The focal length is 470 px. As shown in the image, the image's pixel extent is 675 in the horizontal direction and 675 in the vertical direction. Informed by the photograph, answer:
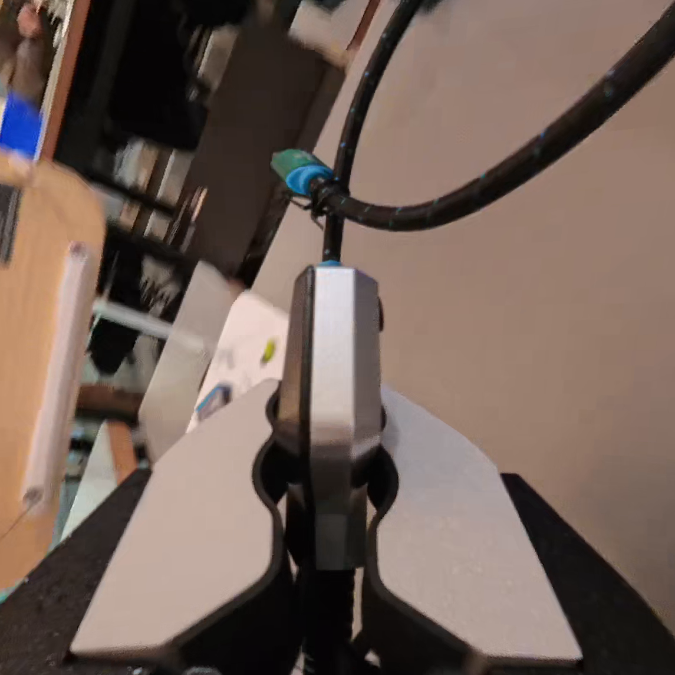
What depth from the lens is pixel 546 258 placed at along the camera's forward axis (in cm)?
25.4

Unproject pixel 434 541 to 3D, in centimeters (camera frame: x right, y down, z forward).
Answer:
(1.6, 3.4, 7.5)

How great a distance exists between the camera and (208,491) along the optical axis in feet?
0.276

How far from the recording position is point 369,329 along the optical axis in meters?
0.091

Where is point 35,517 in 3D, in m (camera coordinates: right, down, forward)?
(-0.217, 0.130, 0.316)

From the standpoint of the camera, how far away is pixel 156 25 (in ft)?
5.023

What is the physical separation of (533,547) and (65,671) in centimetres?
7.1

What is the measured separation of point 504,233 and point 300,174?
5.63 inches

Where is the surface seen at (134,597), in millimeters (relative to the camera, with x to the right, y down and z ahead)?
(-30, 38, 63)

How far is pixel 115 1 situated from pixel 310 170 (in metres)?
1.581

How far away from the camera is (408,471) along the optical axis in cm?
9.1

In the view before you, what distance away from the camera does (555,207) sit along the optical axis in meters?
0.260

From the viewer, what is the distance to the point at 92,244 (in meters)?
0.392

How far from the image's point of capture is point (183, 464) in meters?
0.091

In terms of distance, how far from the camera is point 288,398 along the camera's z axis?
87 millimetres

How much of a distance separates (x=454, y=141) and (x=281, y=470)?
0.289 m
